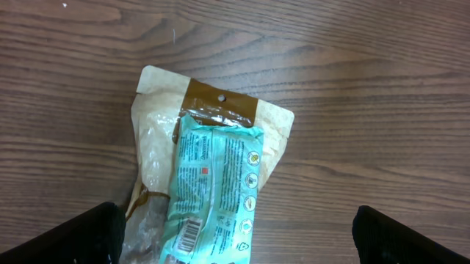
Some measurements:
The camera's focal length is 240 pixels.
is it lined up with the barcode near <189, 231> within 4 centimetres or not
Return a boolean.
false
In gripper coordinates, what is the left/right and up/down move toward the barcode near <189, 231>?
left by 3.7 centimetres; down by 8.7 centimetres
